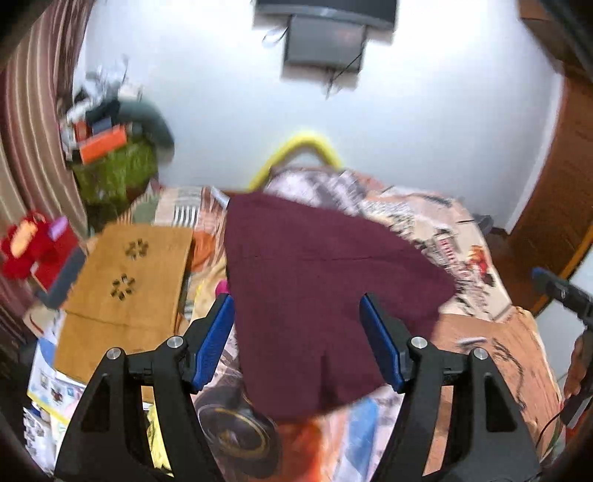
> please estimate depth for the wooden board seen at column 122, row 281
The estimated depth of the wooden board seen at column 122, row 281 from the camera is 45cm.
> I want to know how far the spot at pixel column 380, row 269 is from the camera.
The depth of the spot at pixel column 380, row 269 is 26cm.
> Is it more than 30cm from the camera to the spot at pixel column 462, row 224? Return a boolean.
True
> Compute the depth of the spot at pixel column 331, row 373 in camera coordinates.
Seen from the camera, the spot at pixel column 331, row 373 lies at a depth of 17cm.
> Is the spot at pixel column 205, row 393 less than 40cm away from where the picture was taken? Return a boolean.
True
